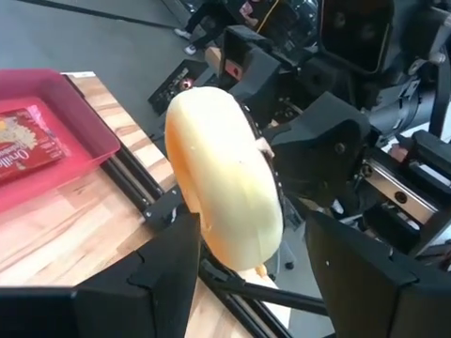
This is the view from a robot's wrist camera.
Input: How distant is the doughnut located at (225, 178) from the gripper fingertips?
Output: around 0.020 m
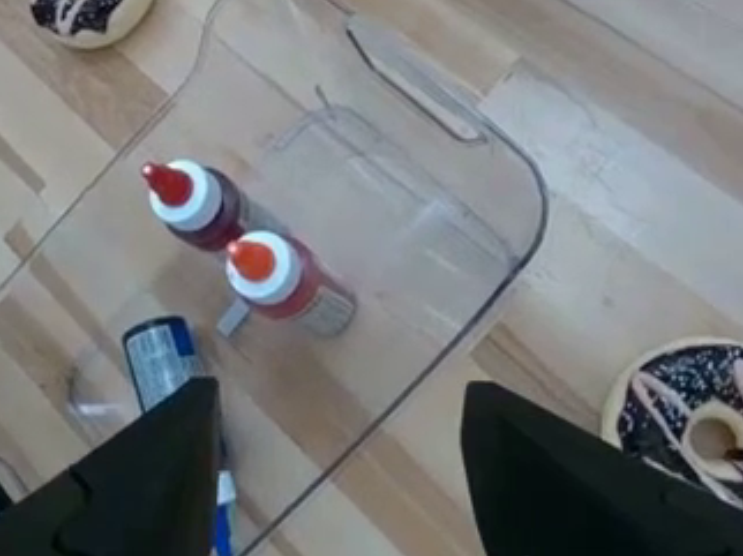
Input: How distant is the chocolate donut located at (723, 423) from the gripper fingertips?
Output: around 0.260 m
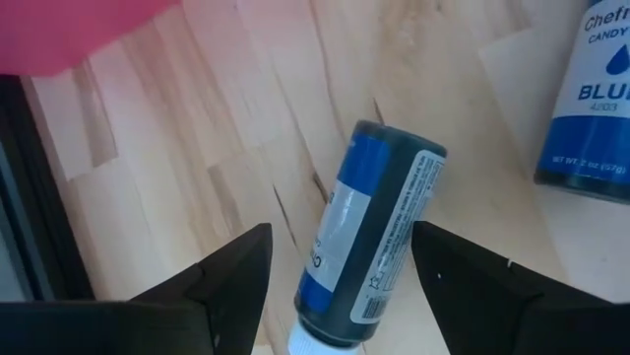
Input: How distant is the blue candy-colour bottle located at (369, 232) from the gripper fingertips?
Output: around 0.009 m
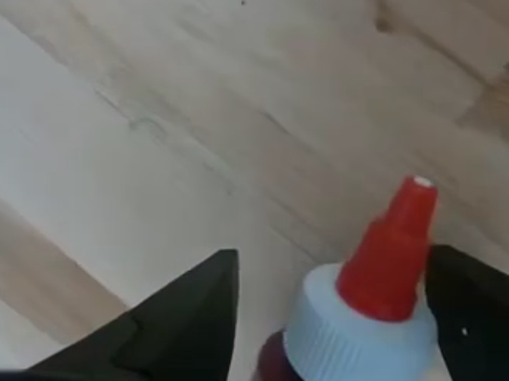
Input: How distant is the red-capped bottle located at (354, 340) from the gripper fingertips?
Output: around 0.022 m
